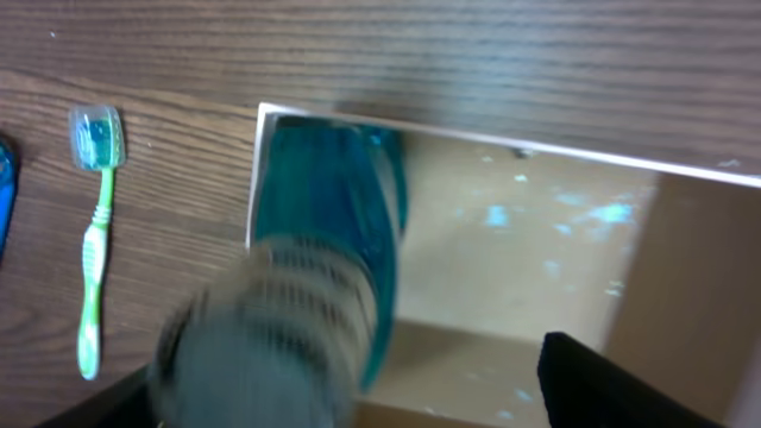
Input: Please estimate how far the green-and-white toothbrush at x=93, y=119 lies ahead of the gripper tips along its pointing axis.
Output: 5.6 inches
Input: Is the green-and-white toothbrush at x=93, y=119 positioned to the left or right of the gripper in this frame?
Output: left
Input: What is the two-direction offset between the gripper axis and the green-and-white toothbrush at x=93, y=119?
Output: 6.3 inches to the left, then 1.2 inches up
